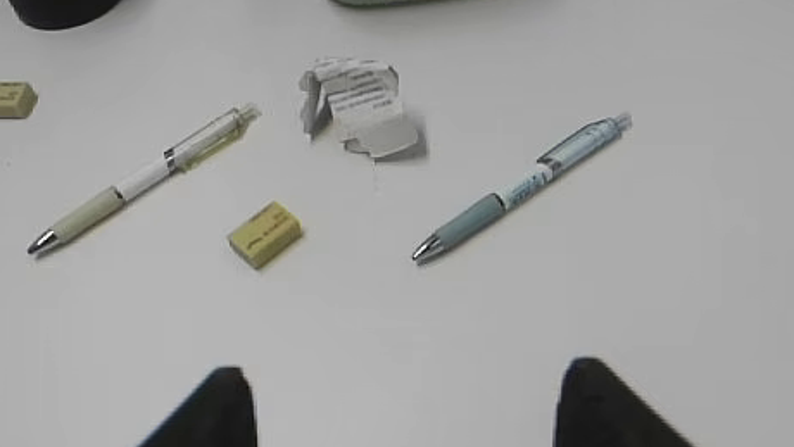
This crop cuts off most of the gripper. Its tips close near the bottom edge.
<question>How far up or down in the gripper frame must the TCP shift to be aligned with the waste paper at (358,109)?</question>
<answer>down: 0.046 m</answer>
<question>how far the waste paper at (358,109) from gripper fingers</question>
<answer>0.346 m</answer>
